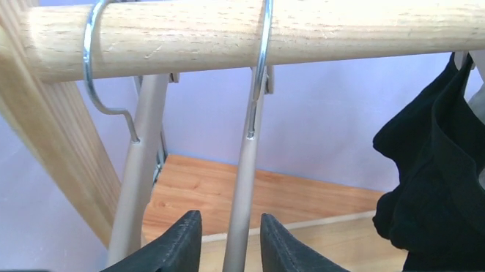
Would pulling the metal hook at column 133, row 138 to the right bring it closer to the centre of the photo? yes
Suppose a camera move to centre the metal hook at column 133, row 138 is too large. Which side of centre will the metal hook at column 133, row 138 end up on, left or right? right
Would the wooden rod at column 164, row 36 have a smaller row number than the metal hook at column 133, row 138 in an image array where row 0 is the top? yes
